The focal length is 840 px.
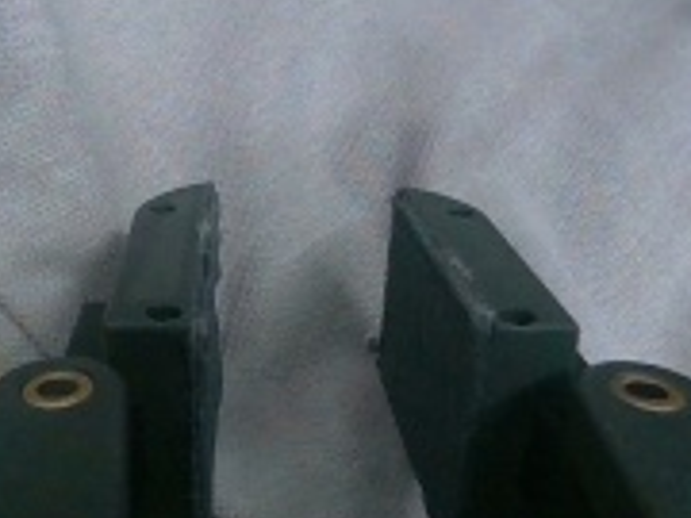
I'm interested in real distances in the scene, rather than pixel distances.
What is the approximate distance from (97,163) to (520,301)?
0.061 meters

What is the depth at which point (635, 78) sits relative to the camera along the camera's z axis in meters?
0.142

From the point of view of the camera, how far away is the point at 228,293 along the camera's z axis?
4.05 inches

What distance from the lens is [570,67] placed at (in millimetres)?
141

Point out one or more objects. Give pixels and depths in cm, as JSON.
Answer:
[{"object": "garment", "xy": [374, 5], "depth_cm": 14.3}]

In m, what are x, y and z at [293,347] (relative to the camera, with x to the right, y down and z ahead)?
(-0.007, 0.011, 0.101)

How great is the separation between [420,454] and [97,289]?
0.043 metres

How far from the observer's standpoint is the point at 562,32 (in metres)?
0.147

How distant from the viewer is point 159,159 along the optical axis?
0.114m

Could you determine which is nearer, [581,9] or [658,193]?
[658,193]

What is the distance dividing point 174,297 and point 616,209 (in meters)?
0.073

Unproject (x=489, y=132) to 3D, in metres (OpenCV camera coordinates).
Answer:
(0.021, -0.019, 0.129)

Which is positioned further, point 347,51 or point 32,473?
point 347,51

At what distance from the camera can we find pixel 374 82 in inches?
5.13

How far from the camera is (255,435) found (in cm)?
9.5

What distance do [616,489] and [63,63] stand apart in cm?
9.4

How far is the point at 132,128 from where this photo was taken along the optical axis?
0.383ft

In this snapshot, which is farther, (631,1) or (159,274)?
(631,1)
